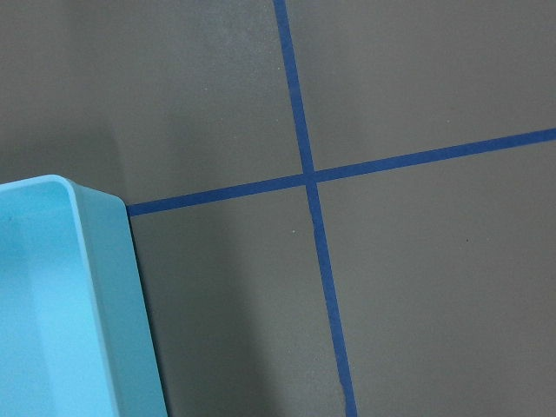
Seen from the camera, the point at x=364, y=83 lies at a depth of 35.8cm.
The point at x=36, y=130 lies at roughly 36.5cm from the camera.
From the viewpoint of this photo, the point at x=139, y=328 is 33.1cm away.
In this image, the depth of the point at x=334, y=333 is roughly 36.0cm.
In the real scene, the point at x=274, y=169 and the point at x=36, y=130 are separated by 22.0cm, point to point.
